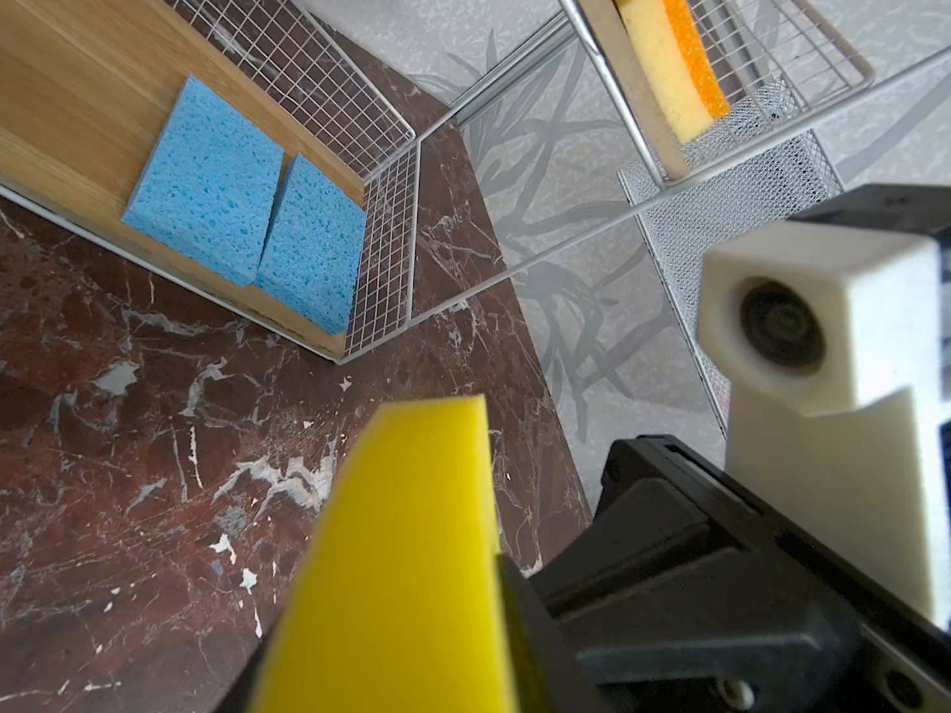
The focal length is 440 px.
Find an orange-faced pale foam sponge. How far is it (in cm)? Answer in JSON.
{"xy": [694, 96], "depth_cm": 18.5}
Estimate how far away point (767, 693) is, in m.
0.093
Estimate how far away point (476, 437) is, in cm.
9.5
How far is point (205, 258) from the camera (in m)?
0.265
